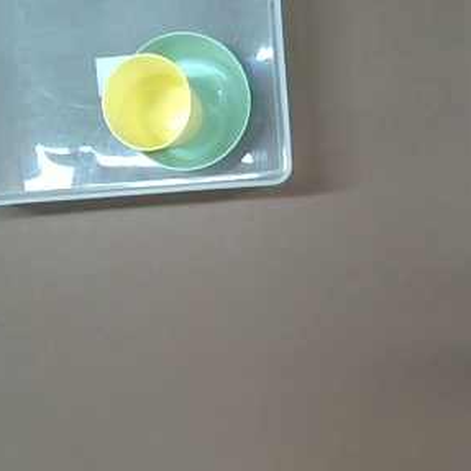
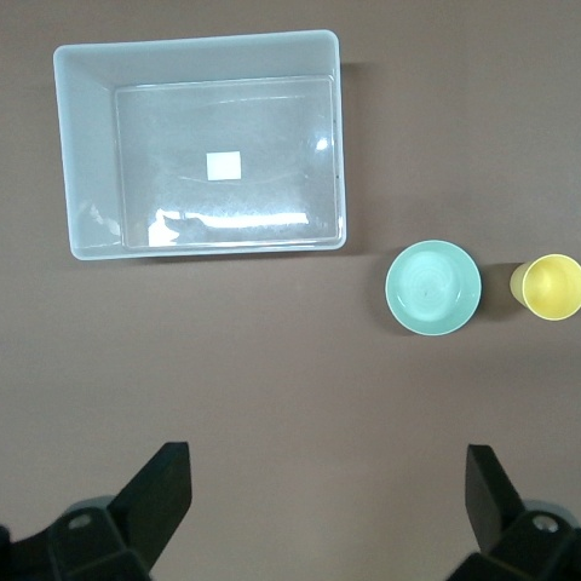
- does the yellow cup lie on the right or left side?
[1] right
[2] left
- 1
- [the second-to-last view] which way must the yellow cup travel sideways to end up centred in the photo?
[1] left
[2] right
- 2
